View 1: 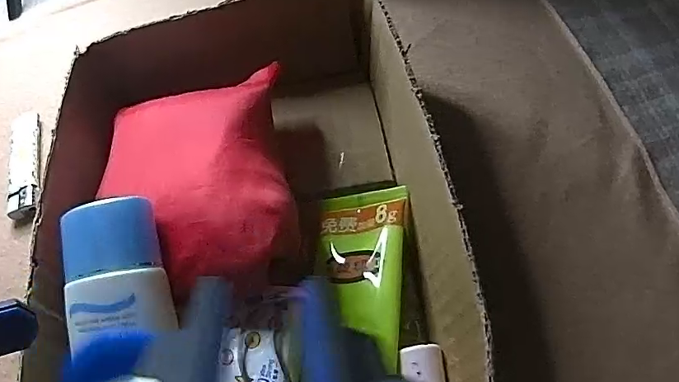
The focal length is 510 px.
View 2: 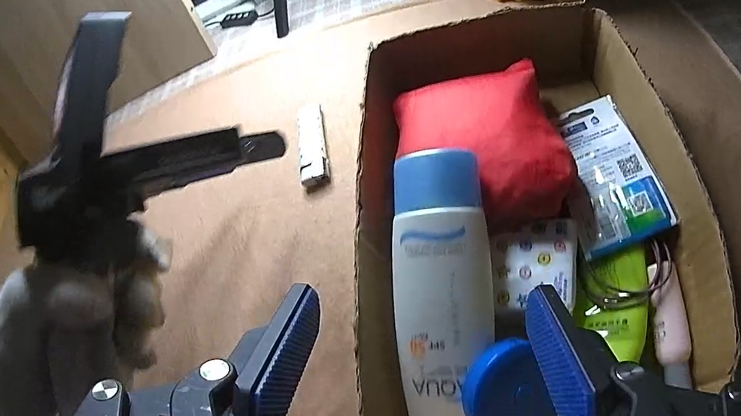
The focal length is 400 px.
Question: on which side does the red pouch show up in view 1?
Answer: Left.

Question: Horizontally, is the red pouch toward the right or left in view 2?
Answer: Right.

